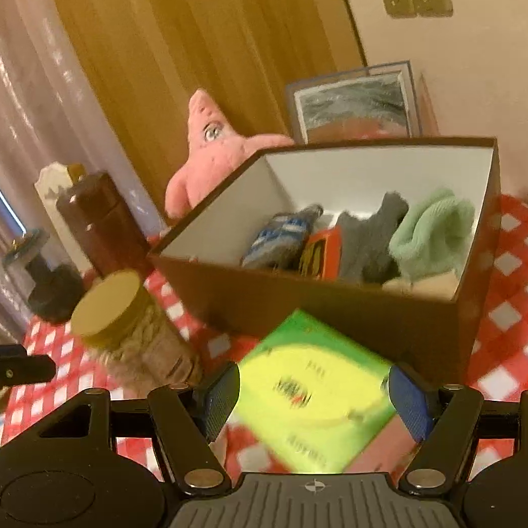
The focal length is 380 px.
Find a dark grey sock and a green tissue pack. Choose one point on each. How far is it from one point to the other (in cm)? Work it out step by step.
Dark grey sock: pixel (367, 260), depth ~ 39.1 cm
Green tissue pack: pixel (313, 393), depth ~ 25.0 cm
Difference across the image ~ 11.1 cm
Depth difference = 39.1 - 25.0 = 14.1 cm
Total distance = sqrt(difference across the image**2 + depth difference**2) = sqrt(11.1**2 + 14.1**2) = 17.9 cm
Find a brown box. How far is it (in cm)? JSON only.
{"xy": [429, 334], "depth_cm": 25.6}
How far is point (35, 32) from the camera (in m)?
0.933
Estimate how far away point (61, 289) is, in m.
0.570
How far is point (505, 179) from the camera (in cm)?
47.3
